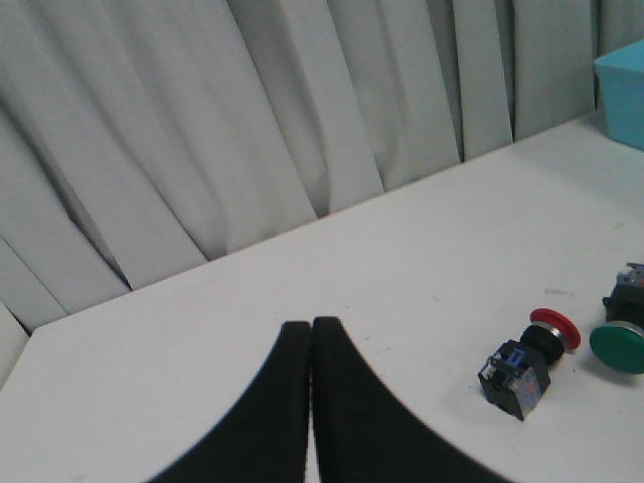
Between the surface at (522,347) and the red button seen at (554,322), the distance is 3.2 cm.
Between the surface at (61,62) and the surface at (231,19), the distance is 17.9 cm.
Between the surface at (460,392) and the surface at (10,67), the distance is 51.6 cm.
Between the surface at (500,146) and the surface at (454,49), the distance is 15.8 cm.
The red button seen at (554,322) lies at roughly 35.2 cm from the camera.
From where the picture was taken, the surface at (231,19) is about 53.0 cm away.
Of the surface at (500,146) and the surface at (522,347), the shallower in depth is the surface at (522,347).
